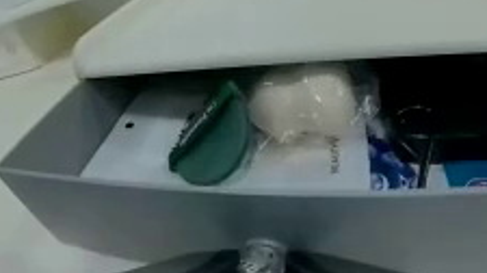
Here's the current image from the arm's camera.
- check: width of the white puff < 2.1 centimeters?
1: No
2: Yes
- 1
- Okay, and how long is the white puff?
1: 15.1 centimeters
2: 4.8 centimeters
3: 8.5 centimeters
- 2
